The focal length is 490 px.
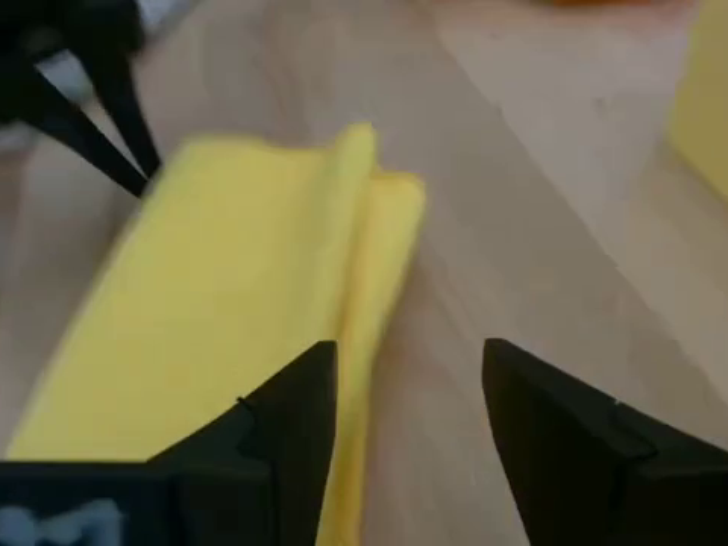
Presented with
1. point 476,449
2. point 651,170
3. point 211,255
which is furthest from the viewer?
point 651,170

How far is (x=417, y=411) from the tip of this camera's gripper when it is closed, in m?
0.05

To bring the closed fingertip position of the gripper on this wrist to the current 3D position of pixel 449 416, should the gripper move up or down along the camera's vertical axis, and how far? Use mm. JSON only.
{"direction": "down", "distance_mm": 25}

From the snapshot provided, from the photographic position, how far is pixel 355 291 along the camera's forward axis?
0.16 metres

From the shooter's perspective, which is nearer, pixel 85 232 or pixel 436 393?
pixel 436 393

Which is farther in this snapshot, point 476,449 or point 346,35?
point 346,35

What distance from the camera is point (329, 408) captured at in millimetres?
90

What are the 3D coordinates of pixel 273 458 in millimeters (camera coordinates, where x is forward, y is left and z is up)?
(59, 11, -23)

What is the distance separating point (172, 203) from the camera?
0.596 feet

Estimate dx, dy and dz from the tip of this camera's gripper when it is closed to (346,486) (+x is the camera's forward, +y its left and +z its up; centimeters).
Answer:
(3.0, 1.5, -4.1)

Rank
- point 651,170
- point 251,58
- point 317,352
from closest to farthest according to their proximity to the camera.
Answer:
point 317,352, point 651,170, point 251,58

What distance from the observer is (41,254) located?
8.09 inches

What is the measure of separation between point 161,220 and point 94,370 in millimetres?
57

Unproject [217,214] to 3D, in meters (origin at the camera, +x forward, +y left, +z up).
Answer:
(0.179, 0.053, 0.021)

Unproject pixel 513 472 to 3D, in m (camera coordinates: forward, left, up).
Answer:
(0.090, -0.027, -0.037)

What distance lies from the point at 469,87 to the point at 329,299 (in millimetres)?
168

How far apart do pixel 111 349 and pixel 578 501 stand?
0.14 meters

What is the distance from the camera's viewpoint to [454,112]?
0.824 ft

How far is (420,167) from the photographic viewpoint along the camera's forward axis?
0.741 feet

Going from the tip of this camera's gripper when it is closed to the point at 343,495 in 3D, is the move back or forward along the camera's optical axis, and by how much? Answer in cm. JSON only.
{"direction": "forward", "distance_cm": 2.9}

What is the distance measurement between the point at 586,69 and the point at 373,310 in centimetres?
20.4

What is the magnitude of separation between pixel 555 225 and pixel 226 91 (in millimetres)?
190

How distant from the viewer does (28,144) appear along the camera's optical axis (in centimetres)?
25.4

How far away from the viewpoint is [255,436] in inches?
2.50

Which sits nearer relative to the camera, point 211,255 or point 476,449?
point 476,449

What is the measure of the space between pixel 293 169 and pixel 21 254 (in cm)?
12.4

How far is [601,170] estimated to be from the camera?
0.22 meters
